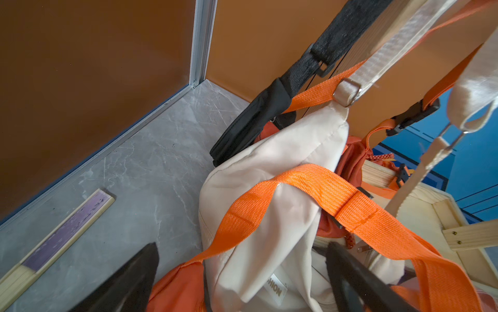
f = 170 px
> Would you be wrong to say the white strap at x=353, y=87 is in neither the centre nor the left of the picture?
no
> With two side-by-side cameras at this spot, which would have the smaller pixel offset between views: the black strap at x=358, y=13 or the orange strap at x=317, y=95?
the orange strap
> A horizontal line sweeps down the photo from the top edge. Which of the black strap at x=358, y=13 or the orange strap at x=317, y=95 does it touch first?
the black strap
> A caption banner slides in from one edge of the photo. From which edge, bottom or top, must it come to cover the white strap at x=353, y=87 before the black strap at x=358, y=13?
bottom
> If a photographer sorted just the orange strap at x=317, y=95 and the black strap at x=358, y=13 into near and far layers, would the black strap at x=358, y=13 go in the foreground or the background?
the foreground
